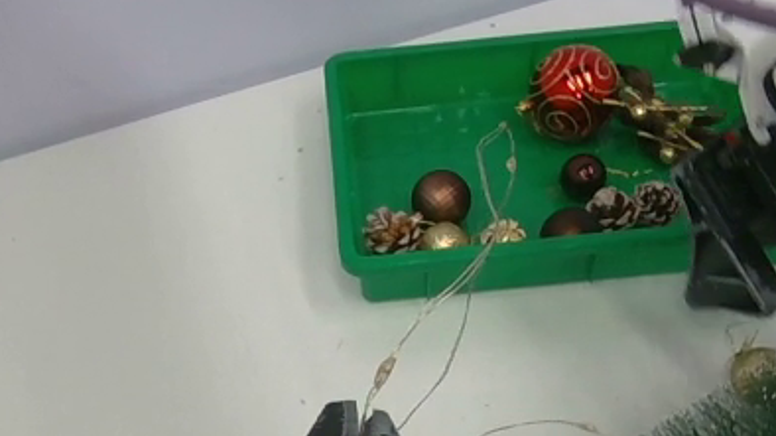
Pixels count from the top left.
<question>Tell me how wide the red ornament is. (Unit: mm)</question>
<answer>69 mm.</answer>
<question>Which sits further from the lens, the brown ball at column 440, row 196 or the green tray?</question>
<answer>The green tray.</answer>
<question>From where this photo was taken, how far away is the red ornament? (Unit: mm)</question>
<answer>635 mm.</answer>
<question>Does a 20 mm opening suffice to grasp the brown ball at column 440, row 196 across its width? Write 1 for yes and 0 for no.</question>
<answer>0</answer>
